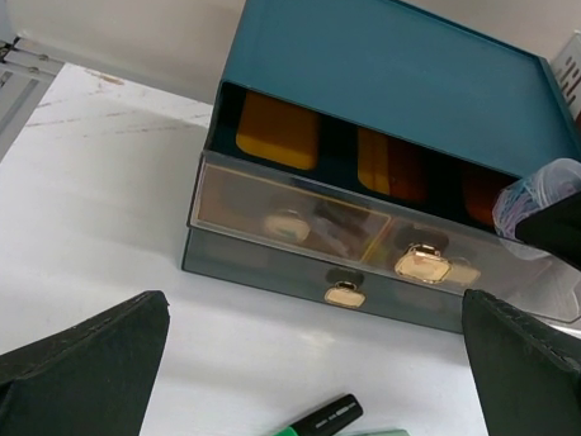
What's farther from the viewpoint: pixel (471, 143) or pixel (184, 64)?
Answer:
pixel (184, 64)
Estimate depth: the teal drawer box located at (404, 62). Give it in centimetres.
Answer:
43.2
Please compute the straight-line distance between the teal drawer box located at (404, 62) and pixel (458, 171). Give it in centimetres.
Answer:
12.4
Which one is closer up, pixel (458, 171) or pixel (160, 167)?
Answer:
pixel (458, 171)
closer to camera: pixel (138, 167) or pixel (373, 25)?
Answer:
pixel (373, 25)
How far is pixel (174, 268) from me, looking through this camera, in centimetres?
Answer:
50.4
